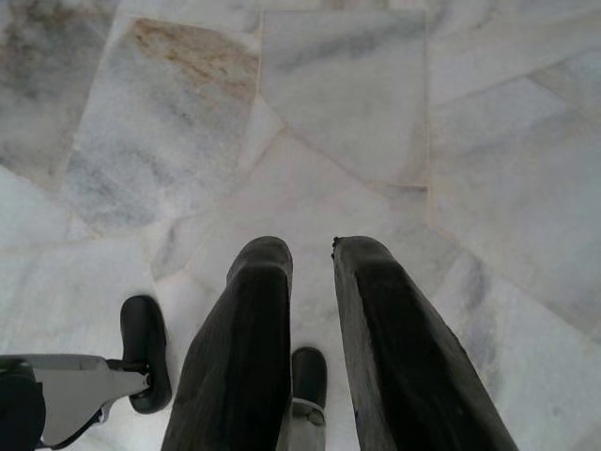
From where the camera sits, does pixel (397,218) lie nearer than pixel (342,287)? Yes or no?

no

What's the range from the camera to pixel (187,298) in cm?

66.7 cm

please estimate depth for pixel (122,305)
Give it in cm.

66.5 cm

